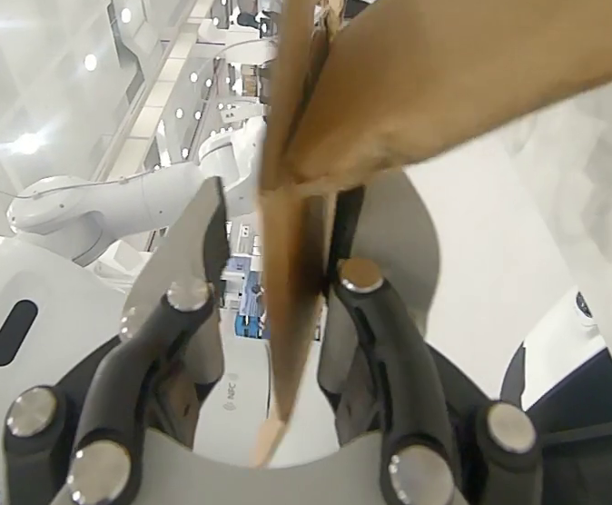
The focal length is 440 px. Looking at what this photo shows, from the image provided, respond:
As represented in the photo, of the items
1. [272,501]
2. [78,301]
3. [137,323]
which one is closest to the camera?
[272,501]

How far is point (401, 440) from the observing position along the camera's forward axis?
0.220 ft

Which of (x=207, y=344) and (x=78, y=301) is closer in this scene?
(x=207, y=344)

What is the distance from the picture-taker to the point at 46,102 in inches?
177.78

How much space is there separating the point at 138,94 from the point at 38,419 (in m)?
6.658

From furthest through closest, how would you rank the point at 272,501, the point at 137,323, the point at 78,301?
the point at 78,301, the point at 137,323, the point at 272,501

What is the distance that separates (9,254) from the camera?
17.54 inches

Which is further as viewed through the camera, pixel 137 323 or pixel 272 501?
pixel 137 323

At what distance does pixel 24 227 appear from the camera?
0.552 meters

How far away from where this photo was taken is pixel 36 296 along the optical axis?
43.7cm

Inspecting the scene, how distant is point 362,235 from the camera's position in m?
0.104

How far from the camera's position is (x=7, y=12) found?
373.4 cm

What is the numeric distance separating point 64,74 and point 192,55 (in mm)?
1981

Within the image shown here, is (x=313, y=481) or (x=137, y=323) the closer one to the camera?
(x=313, y=481)

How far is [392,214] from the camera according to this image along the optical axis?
0.106 metres

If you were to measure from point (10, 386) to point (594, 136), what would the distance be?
0.485 m

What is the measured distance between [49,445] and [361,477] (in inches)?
1.88

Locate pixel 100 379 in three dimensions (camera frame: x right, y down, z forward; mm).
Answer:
(-34, 22, 76)

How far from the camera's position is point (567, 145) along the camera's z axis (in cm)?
27.8

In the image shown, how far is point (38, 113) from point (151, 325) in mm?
5482

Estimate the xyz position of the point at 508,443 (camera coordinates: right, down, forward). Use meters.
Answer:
(0.031, 0.028, 0.073)

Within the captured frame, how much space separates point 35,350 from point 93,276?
121mm

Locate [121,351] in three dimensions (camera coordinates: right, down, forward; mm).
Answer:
(-33, 18, 81)
